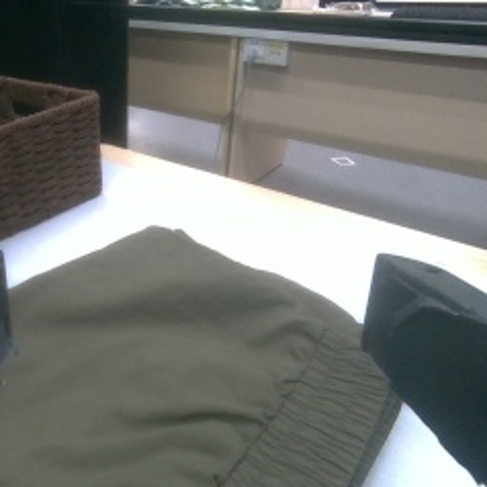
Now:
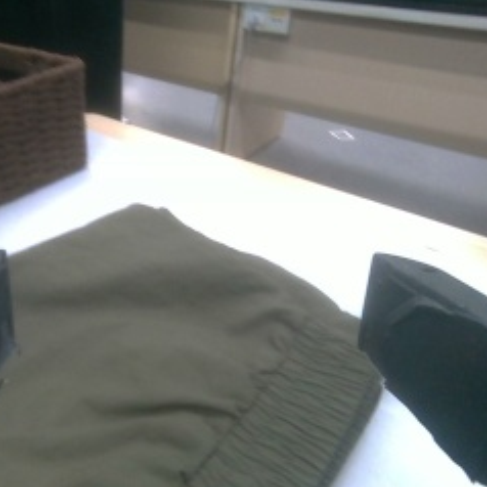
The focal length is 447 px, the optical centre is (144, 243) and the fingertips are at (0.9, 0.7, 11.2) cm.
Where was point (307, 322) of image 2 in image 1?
[326, 333]
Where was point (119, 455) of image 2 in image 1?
[152, 462]
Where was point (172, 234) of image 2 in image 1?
[189, 253]
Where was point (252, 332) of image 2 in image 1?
[273, 344]
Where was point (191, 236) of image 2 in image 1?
[207, 254]
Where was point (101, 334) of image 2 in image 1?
[125, 349]
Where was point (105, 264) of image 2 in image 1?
[126, 283]
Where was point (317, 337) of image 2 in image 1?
[336, 347]
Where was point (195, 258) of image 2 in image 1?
[213, 275]
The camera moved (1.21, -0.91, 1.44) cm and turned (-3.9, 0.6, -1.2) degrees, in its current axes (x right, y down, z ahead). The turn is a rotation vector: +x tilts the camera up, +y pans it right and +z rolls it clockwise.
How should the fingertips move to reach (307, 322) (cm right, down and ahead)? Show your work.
Same point in image 1: (326, 333)
Lens distortion: small
Corrected for the turn = (326, 333) rotated by (3.9, -0.6, 1.2) degrees = (317, 305)
Disparity in y = 305 - 322 = -17 px
Pixels from centre = 305 - 243 = 62 px
Depth = (focal length · move down - pixels from centre · move ahead) / disparity = (447 · (-0.91) - 62 · 1.44) / (-17) = (-406.77 - 89.28) / (-17) = -496.05 / (-17) = 29.2 cm
Right of the camera = (x - centre x) · depth / focal length = (307 - 144) · 29.2 / 447 = 10.6 cm
Down from the camera = (y - centre y) · depth / focal length = (322 - 243) · 29.2 / 447 = 5.2 cm
From the fingertips = (right, down, depth) - fingertips = (10.6, 5.2, 29.2) - (0.9, 0.7, 11.2) = (9.7, 4.5, 18.0) cm
Between the fingers? no
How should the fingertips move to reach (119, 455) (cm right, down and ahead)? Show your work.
Same point in image 1: (152, 462)
Lens distortion: small
Corrected for the turn = (152, 462) rotated by (3.9, -0.6, 1.2) degrees = (143, 425)
Disparity in y = 425 - 455 = -30 px
Pixels from centre = 425 - 243 = 182 px
Depth = (focal length · move down - pixels from centre · move ahead) / disparity = (447 · (-0.91) - 182 · 1.44) / (-30) = (-406.77 - 262.08) / (-30) = -668.85 / (-30) = 22.3 cm
Right of the camera = (x - centre x) · depth / focal length = (119 - 144) · 22.3 / 447 = -1.2 cm
Down from the camera = (y - centre y) · depth / focal length = (455 - 243) · 22.3 / 447 = 10.6 cm
From the fingertips = (right, down, depth) - fingertips = (-1.2, 10.6, 22.3) - (0.9, 0.7, 11.2) = (-2.1, 9.9, 11.1) cm
Between the fingers? no
